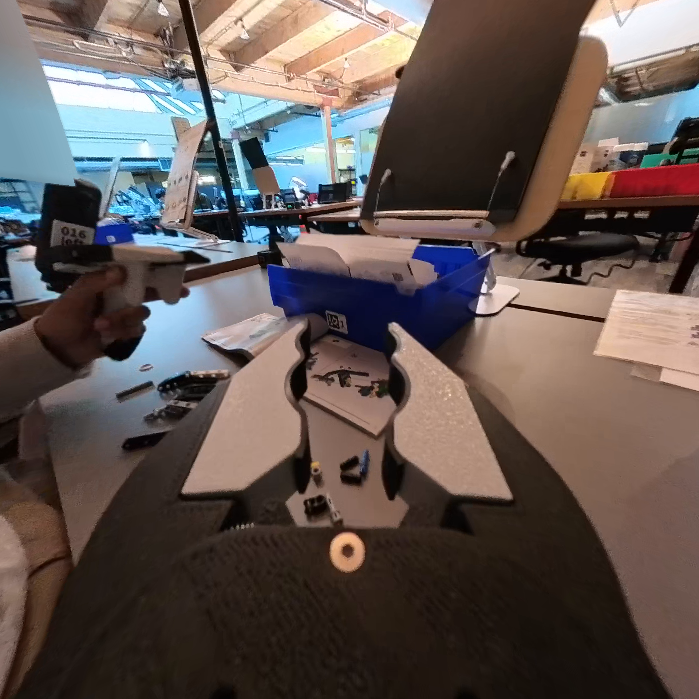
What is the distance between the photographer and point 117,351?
1.096ft

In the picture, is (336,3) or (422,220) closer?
(422,220)

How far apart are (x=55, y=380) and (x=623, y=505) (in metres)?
0.512

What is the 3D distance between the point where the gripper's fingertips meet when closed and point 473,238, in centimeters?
35.4

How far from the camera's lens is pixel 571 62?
0.346 metres

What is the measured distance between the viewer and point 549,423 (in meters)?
0.260

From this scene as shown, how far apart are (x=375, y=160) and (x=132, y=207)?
19.663ft

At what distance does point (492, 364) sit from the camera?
0.349 meters

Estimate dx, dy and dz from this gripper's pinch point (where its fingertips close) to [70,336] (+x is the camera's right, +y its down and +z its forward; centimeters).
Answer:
(-29.3, 0.1, 15.6)

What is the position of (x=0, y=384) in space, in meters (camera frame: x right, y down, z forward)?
(-0.339, 0.034, 0.285)

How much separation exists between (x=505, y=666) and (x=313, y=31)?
6.981 meters

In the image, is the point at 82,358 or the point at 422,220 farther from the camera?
the point at 422,220

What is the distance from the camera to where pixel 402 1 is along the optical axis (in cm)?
306.8

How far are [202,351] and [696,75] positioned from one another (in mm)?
7560

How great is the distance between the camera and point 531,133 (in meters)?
0.369

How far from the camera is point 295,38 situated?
4.675 metres

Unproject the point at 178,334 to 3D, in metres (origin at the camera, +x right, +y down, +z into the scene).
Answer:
(-0.299, -0.026, 0.514)

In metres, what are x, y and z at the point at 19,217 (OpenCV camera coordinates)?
(-4.513, -1.802, 4.015)

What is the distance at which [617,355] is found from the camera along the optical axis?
0.344m

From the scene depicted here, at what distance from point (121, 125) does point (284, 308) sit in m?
6.745

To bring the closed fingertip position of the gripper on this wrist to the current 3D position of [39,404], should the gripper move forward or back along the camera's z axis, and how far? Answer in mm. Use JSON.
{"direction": "forward", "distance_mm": 206}

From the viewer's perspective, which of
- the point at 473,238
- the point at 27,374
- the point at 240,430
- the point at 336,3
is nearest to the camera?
the point at 240,430

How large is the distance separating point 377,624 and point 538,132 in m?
0.502

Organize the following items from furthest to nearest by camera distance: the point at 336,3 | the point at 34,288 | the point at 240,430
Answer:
the point at 336,3, the point at 34,288, the point at 240,430

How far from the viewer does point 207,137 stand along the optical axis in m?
4.686

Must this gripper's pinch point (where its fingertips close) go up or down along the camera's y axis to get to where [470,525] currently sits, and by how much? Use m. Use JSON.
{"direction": "down", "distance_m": 0.049}

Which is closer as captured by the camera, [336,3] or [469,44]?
[469,44]
